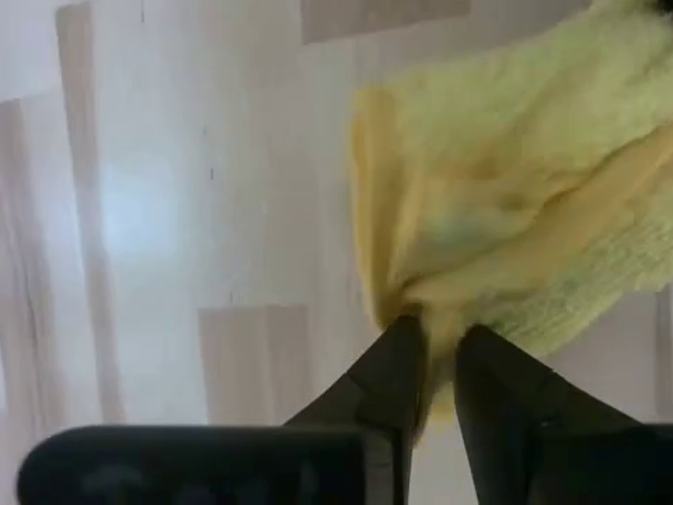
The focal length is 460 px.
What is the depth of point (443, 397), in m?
0.119
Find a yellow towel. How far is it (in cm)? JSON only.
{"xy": [575, 156], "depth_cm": 10.5}
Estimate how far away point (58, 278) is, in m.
0.158
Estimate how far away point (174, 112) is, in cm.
14.2
